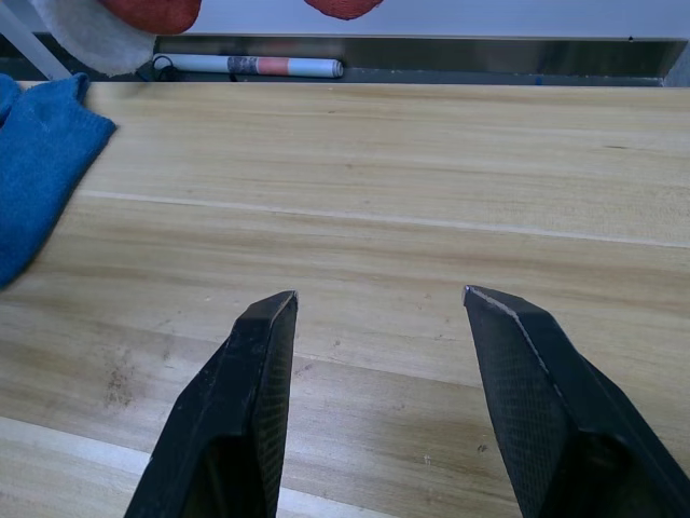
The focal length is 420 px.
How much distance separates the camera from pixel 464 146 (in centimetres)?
24.7

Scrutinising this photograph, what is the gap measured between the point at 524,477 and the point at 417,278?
0.145 metres

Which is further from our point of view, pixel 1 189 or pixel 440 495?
pixel 1 189

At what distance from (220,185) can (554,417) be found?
0.242 metres

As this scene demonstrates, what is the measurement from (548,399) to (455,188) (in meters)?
0.185

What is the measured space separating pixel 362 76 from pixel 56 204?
42.57 inches

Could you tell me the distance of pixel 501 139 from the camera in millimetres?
244

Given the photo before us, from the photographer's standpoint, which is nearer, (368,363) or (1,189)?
(368,363)

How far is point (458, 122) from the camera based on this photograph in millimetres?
256

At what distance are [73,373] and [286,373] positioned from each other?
190 mm

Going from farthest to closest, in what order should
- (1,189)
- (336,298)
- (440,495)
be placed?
(1,189), (336,298), (440,495)

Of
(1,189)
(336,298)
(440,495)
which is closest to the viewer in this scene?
(440,495)

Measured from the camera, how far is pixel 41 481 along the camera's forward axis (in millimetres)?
193

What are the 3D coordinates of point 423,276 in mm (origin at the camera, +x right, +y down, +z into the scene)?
(39, 10, 213)

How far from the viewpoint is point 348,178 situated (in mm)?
251

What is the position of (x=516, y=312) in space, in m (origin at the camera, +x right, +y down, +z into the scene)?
(0.031, 0.010, 0.077)

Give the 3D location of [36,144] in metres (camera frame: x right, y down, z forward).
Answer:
(-0.224, -0.081, 0.301)

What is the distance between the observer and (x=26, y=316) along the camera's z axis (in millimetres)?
244

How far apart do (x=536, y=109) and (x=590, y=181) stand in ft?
0.190

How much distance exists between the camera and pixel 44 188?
28.5 cm

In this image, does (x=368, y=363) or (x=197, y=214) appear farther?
(x=197, y=214)

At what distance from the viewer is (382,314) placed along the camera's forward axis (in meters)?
0.205

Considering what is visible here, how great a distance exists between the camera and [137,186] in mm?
281
